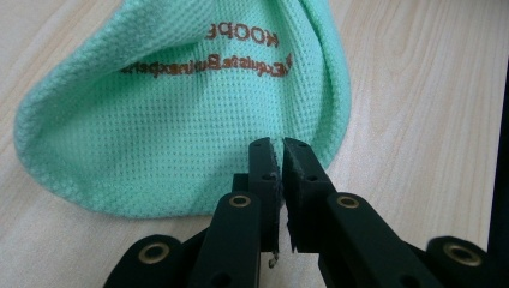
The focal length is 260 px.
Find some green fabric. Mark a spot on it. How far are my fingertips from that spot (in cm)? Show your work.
Where the fingertips would meet: pixel (276, 161), depth ≈ 11.4 cm
Green fabric: pixel (142, 118), depth ≈ 9.4 cm
Ahead = object depth − fingertip depth = 9.4 − 11.4 = -2.0 cm
Right of the fingertips ≈ -5.0 cm
Down from the fingertips ≈ -1.7 cm
Distance = √(ahead² + right² + down²) = √((-2.0)² + (-5.0)² + (-1.7)²) = 5.6 cm
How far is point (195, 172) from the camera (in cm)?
9.6
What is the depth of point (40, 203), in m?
0.099
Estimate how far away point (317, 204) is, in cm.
7.3
